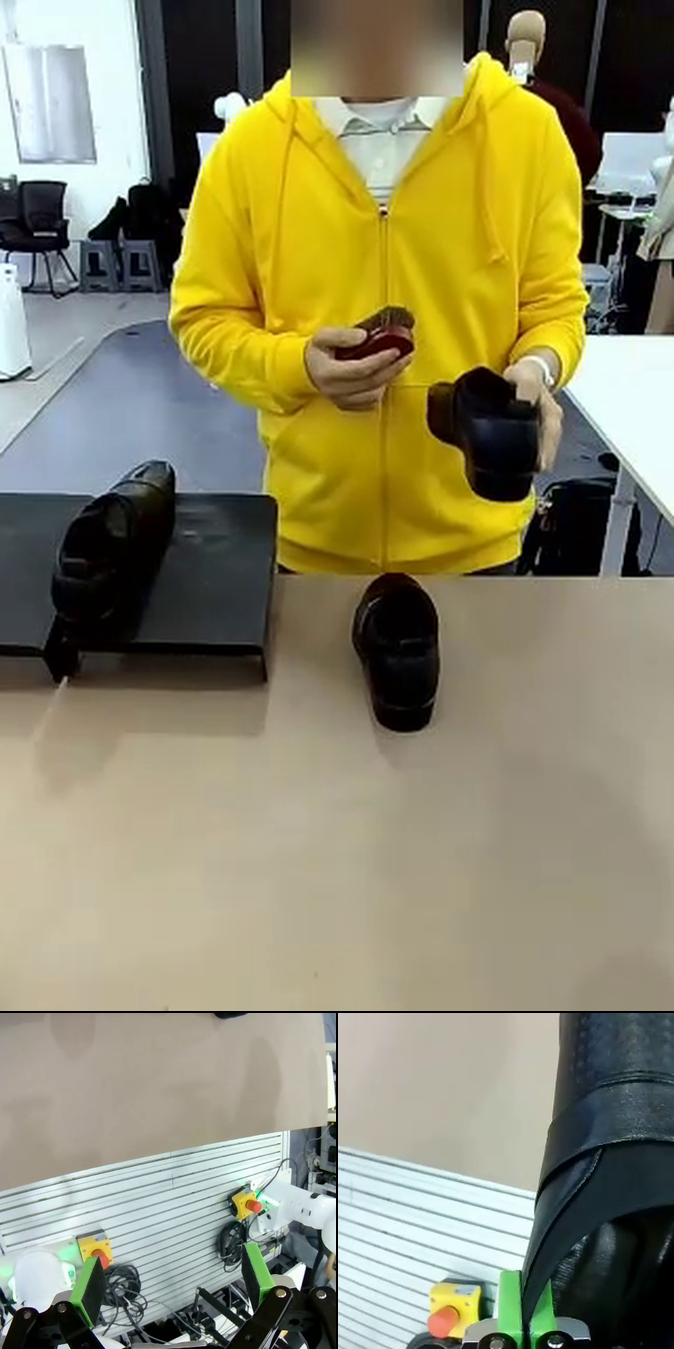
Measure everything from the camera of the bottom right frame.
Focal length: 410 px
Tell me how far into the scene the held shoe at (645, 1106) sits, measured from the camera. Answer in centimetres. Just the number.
11.9
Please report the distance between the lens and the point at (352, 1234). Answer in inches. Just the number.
27.7
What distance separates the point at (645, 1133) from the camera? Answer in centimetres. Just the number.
11.5
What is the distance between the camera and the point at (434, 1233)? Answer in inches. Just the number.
25.2
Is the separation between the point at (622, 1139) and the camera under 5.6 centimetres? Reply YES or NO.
NO
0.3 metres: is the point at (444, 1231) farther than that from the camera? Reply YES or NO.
YES
